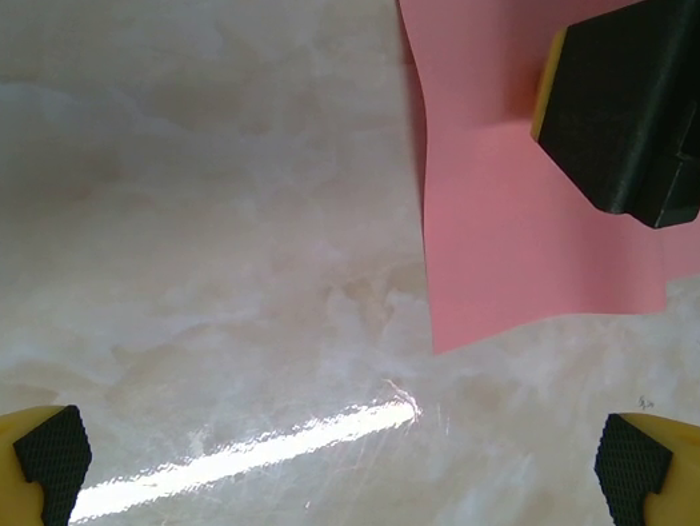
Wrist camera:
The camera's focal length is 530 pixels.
Question: So is the desk at 160,187 further from the camera than 8 cm, would you say?
Answer: Yes

Question: What distance separates pixel 51,431 from the camera? Reply in plain English.
Answer: It's 8.4 cm away.

Question: Measure how far the desk at 160,187 and pixel 14,236 are from each other. Reply in plain English.
Answer: Straight line: 3.7 cm.

